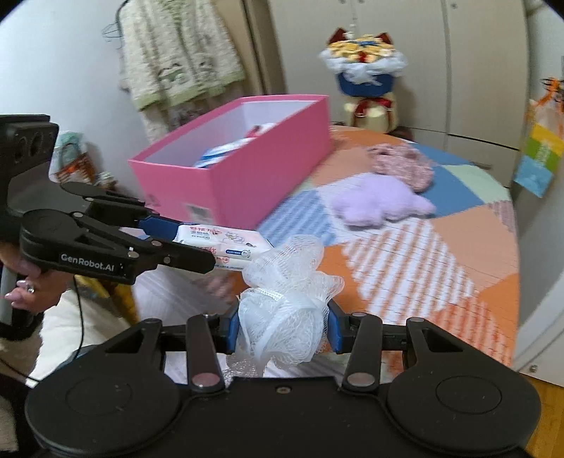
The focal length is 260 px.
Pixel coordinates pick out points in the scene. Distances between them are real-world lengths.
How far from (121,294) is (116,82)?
1269mm

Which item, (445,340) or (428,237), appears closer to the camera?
(445,340)

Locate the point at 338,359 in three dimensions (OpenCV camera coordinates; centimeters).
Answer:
(4.5, 9.2, 19.5)

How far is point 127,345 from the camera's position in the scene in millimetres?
75

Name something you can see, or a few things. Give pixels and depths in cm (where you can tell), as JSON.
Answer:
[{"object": "white mesh bath sponge", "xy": [286, 303]}, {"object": "round table", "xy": [441, 254], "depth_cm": 25.3}]

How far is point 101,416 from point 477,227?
1.246 feet

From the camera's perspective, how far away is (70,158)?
1.030 metres

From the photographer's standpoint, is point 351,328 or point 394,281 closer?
point 351,328

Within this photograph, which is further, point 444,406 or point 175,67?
point 175,67

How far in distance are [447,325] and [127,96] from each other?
1.839 m

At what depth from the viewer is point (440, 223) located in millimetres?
288

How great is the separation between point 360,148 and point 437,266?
1.011 ft

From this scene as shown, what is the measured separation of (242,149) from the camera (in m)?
0.275

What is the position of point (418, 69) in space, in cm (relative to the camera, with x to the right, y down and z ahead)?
(51.4, -66.3, 72.7)

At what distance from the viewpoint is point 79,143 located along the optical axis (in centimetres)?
105.6

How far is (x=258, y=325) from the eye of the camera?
0.339 ft

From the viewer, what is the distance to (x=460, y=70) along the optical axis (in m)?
0.639

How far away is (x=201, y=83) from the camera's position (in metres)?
1.001
